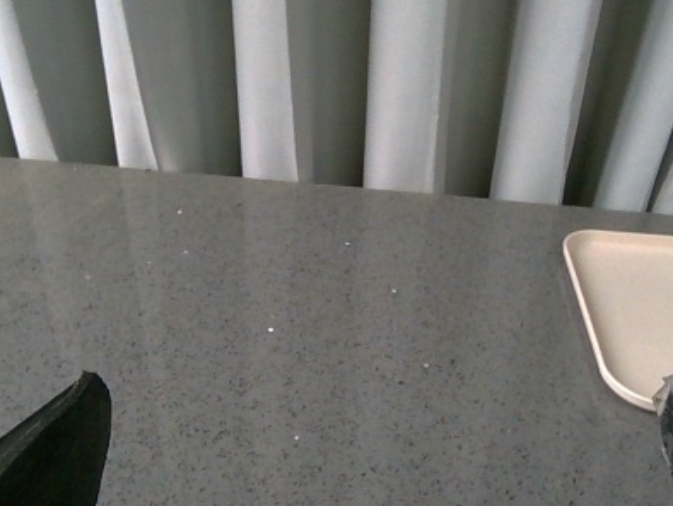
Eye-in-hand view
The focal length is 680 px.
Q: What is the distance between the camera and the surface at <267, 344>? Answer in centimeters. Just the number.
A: 48.2
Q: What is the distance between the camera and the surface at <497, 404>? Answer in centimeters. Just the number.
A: 43.7
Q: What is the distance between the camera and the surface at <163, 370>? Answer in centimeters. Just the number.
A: 45.5
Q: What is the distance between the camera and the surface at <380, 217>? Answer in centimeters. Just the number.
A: 65.1
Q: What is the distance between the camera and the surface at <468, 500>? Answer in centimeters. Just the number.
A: 37.3
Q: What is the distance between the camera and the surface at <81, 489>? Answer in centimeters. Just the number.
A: 8.8
